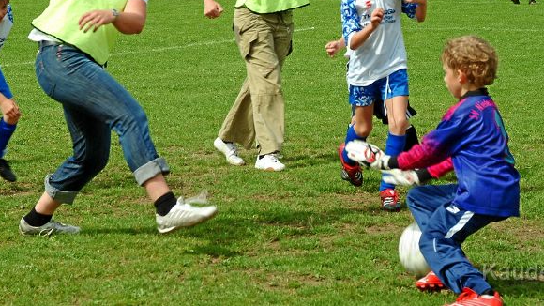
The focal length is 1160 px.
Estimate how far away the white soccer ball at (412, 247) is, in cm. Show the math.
Edges: (408, 225), (420, 278)
True span ~ 26.3 cm
Span in pixels = sqrt((420 - 408)**2 + (278 - 225)**2) = 54 px
Distance from the camera = focal length * true span / span in pixels = 1160 * 26.3 / 54 = 565.0 cm
